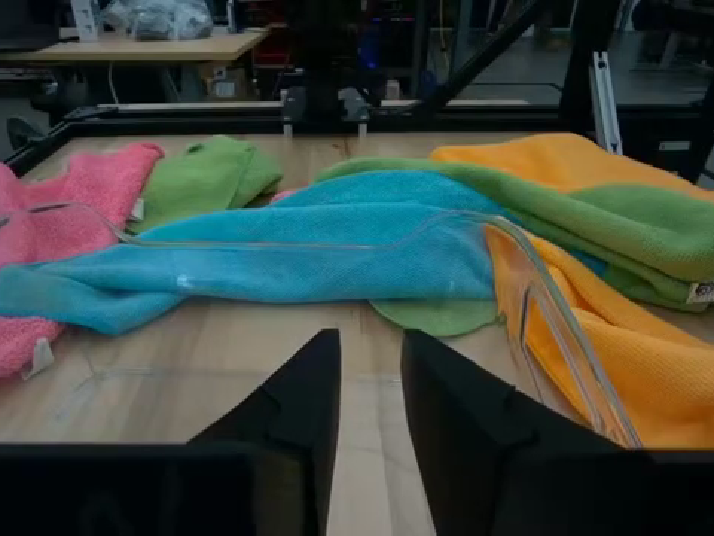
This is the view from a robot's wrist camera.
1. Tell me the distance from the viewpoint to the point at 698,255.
31.0 cm
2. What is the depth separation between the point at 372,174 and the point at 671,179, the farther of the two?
12.8 cm
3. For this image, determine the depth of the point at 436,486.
8.5 cm
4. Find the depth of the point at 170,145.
65.7 cm
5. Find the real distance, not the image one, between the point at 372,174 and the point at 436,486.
33.6 cm
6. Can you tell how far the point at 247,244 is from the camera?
36.7 cm
